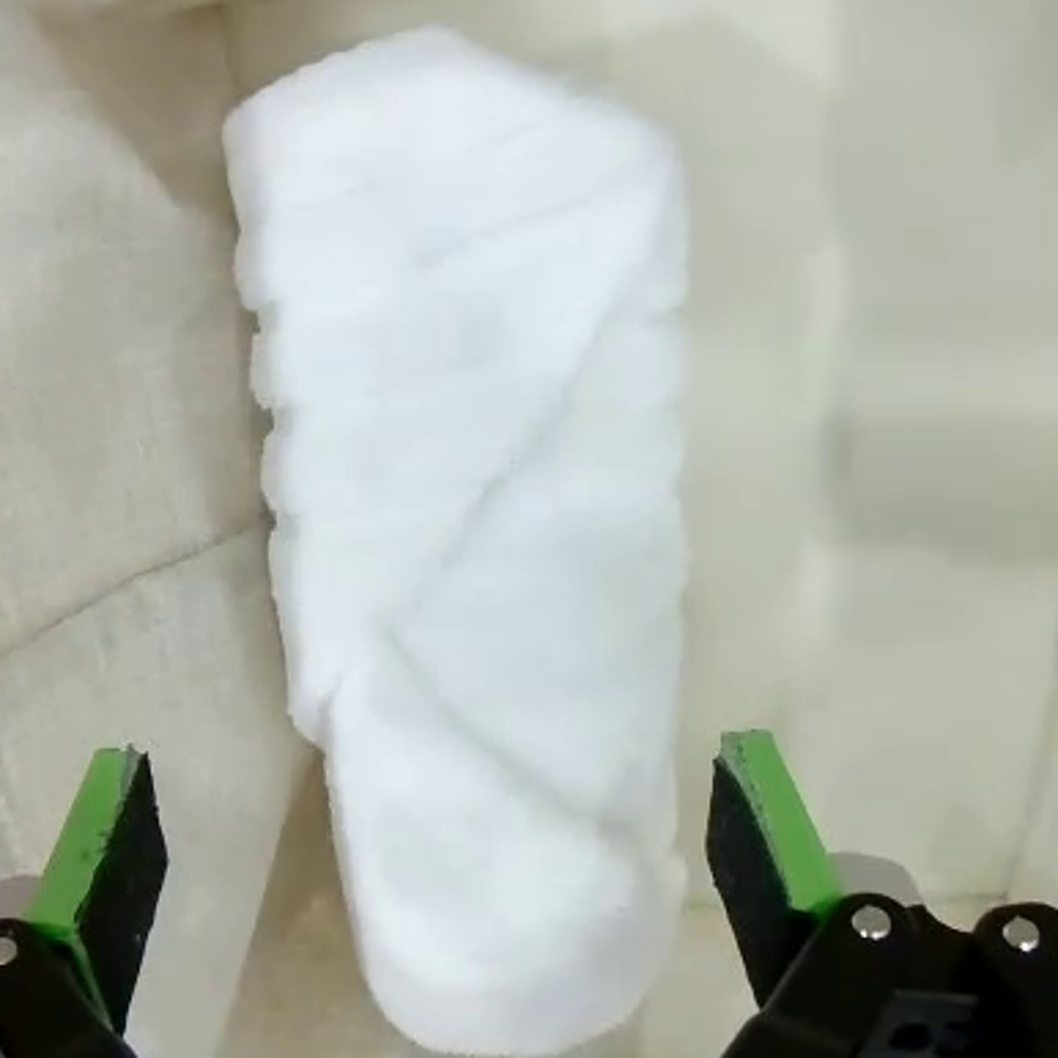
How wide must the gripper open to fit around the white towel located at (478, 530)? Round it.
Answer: 3 inches
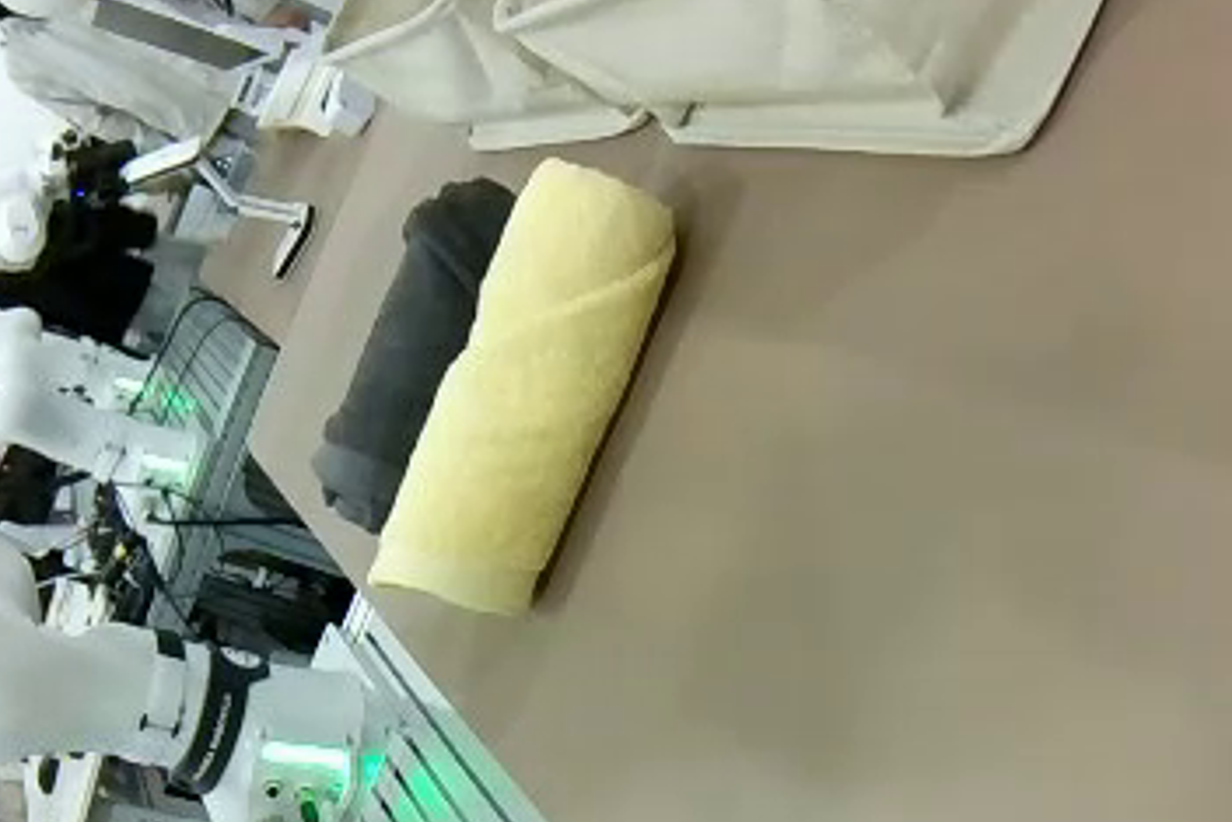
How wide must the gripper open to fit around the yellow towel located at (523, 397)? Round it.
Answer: 3 inches
